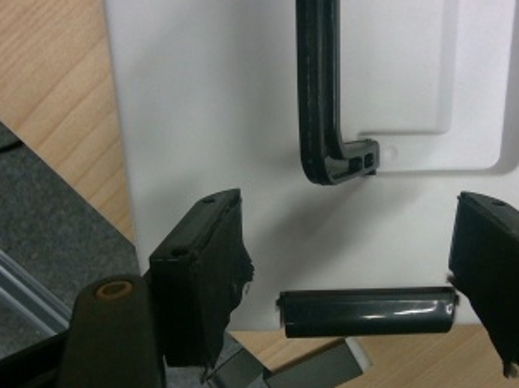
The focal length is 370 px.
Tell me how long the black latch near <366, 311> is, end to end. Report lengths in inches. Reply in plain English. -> Lengthwise, the black latch near <366, 311> comes in at around 2.7 in.
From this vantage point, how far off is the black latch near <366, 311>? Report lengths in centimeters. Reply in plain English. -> The camera is separated from the black latch near <366, 311> by 14.8 cm.
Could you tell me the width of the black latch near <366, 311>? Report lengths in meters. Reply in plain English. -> Edge to edge, the black latch near <366, 311> spans 0.019 m.
